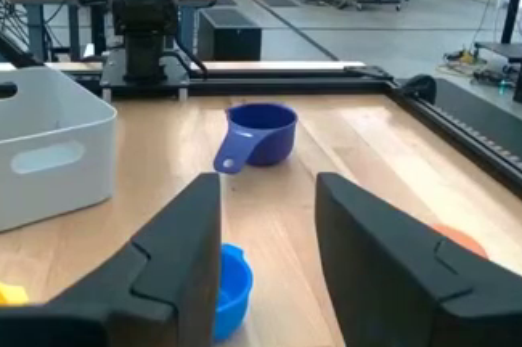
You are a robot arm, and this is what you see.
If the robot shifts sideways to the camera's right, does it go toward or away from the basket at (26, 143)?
away from

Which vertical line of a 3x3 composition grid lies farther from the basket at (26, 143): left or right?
right

